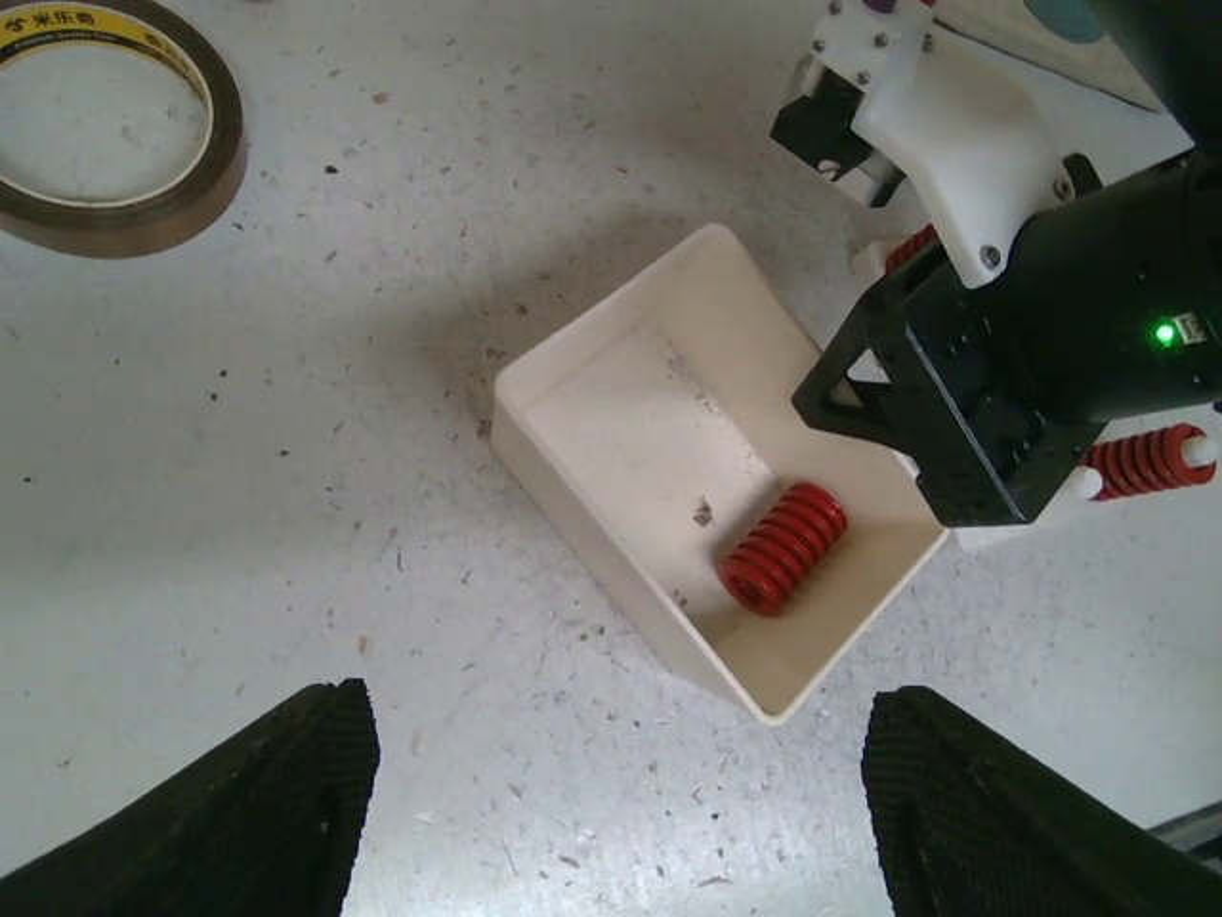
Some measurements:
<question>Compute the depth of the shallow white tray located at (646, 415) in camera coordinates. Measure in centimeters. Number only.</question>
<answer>32.7</answer>
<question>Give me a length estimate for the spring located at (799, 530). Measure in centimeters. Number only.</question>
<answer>5.8</answer>
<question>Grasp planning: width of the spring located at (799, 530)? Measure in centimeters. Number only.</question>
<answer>2.8</answer>
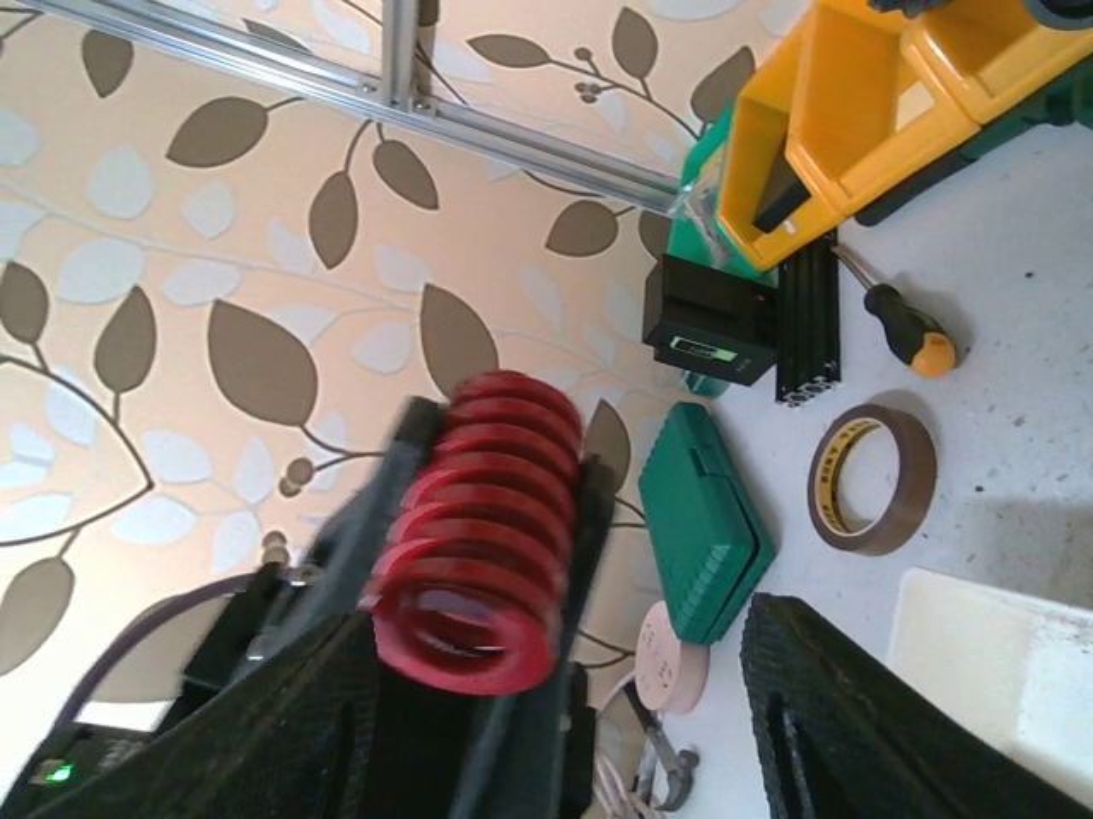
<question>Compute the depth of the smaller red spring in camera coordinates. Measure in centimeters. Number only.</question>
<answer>9.8</answer>
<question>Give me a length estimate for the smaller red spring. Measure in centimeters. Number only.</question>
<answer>5.7</answer>
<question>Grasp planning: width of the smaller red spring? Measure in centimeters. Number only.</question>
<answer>3.0</answer>
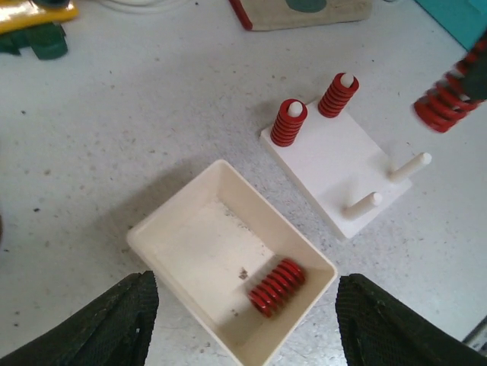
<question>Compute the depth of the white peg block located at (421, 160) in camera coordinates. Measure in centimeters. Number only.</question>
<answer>30.8</answer>
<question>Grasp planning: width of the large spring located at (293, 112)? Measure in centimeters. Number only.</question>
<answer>2.7</answer>
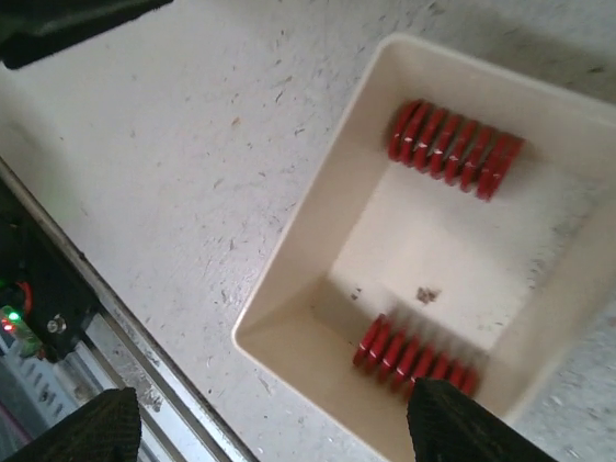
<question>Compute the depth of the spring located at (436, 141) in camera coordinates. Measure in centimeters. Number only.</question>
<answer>19.6</answer>
